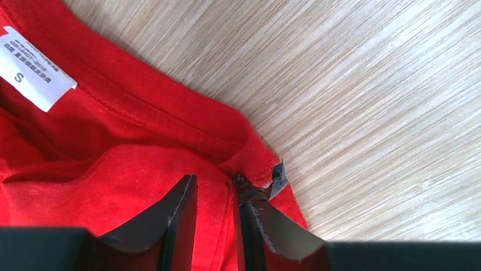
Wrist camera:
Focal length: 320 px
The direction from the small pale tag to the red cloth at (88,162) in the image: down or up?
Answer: Down
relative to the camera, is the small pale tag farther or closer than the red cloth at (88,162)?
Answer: Closer
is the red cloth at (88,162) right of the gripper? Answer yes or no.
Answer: No
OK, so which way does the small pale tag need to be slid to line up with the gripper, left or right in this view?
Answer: Right
